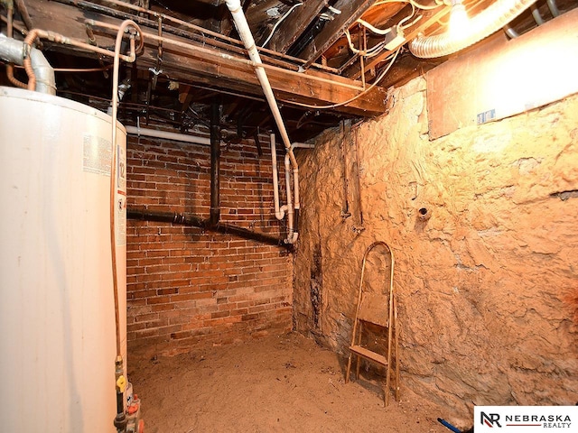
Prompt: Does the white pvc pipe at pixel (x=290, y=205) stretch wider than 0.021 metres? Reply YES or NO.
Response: YES.

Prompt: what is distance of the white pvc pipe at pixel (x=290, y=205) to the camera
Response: 2.96 metres.

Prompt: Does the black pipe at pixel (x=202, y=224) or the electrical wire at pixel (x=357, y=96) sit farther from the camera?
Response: The black pipe.

